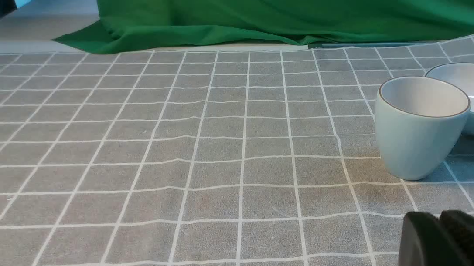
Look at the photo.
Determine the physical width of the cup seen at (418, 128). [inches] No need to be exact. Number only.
3
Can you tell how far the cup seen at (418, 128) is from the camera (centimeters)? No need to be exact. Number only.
31
